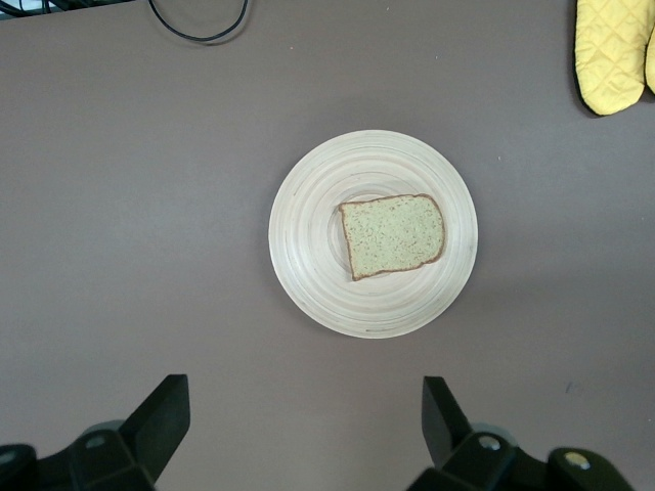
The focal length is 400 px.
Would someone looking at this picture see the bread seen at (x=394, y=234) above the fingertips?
Yes
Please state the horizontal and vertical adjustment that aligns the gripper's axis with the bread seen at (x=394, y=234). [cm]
10.3 cm to the right / 4.8 cm up
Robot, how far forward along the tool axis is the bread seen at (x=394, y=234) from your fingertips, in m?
Roughly 0.423 m
